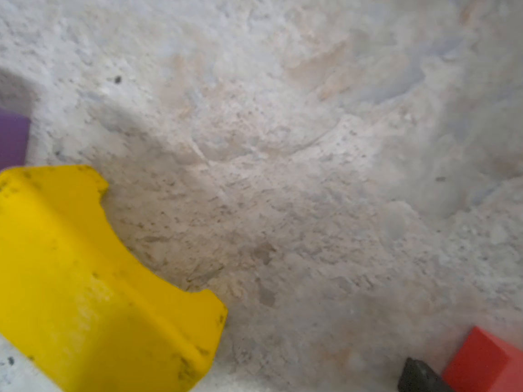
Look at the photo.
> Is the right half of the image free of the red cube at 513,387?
No.
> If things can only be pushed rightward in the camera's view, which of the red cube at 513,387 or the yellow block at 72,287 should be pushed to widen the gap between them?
The red cube.
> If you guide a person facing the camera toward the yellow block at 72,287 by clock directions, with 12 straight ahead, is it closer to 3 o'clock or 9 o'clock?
3 o'clock.
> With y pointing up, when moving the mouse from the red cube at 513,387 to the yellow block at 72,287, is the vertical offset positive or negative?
Positive.
